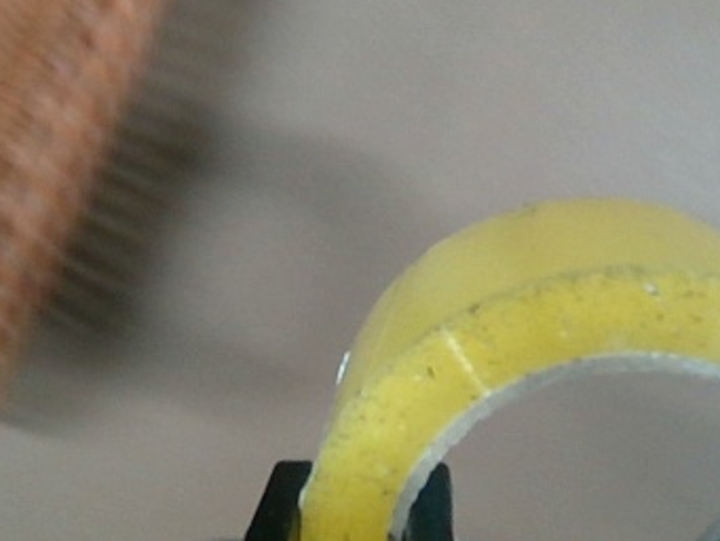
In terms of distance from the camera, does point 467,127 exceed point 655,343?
Yep
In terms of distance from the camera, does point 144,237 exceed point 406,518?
Yep
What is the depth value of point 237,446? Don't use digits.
Thirty-five centimetres
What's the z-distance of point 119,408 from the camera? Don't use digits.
Thirty-five centimetres
